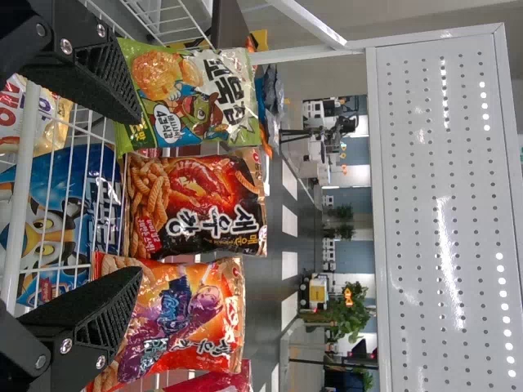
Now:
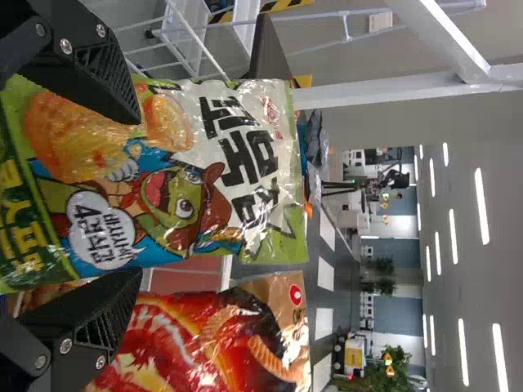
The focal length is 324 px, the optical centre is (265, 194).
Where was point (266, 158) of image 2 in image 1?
[238, 90]
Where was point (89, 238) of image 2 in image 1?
[162, 126]
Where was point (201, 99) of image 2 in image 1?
[204, 60]
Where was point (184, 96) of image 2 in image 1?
[196, 59]
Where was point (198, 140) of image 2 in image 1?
[205, 81]
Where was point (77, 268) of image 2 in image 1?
[158, 139]
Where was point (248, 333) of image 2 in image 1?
[235, 169]
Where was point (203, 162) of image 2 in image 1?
[208, 92]
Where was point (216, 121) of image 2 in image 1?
[212, 72]
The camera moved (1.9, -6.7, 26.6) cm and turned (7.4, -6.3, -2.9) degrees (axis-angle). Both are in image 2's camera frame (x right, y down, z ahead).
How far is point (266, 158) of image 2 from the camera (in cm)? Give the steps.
Match in image 1: (238, 90)
Lens distortion: small
With the camera's turn undone = (238, 90) rotated by (-7.4, 6.3, 2.9) degrees = (278, 134)
Disparity in y = 134 - 158 = -24 px
Pixels from centre = 134 - 194 = -60 px
Depth = (focal length * move down - pixels from centre * move ahead) / disparity = (324 * (-6.7) - (-60) * 26.6) / (-24) = (-2170.8 - (-1596)) / (-24) = -574.8 / (-24) = 23.9 cm
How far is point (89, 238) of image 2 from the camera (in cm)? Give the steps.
Match in image 1: (162, 126)
Lens distortion: small
With the camera's turn undone = (162, 126) rotated by (-7.4, 6.3, 2.9) degrees = (204, 166)
Disparity in x = 204 - 89 = 115 px
Pixels from centre = 204 - 265 = -61 px
Depth = (focal length * move right - pixels from centre * move ahead) / disparity = (324 * 1.9 - (-61) * 26.6) / 115 = (615.6 - (-1622.6)) / 115 = 2238.2 / 115 = 19.5 cm
